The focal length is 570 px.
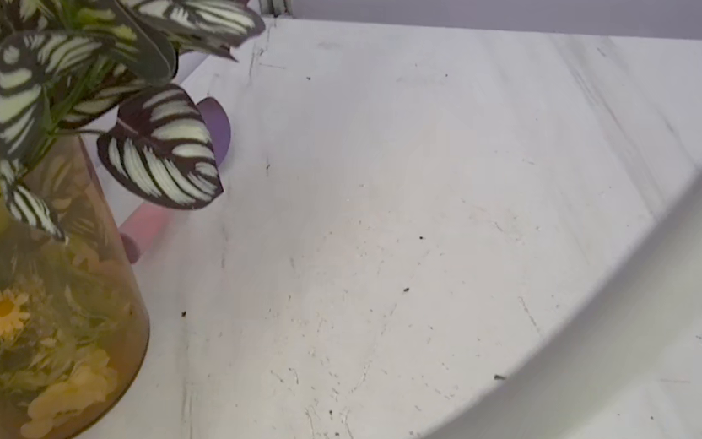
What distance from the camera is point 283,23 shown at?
2.308 ft

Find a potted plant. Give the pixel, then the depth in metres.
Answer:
[11,332], 0.258 metres

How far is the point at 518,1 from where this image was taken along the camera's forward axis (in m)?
0.682

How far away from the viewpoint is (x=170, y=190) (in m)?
0.248

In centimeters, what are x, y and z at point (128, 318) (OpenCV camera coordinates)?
(-14.3, 5.9, 34.2)

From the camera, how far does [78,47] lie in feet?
0.571

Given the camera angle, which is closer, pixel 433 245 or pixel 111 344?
pixel 111 344

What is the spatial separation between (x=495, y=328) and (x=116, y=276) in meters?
0.233

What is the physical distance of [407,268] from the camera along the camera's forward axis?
40.6cm

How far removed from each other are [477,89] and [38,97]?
0.447 m

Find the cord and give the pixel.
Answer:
(677, 244)

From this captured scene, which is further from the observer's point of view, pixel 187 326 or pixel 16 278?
pixel 187 326

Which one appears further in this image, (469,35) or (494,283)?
(469,35)

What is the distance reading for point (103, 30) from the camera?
167mm

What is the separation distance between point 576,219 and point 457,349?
5.33 inches

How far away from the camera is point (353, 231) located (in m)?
0.436

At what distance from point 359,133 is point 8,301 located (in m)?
0.340

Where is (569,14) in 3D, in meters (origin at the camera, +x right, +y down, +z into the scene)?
(0.222, -0.202, 0.671)

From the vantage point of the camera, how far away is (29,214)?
0.172 m
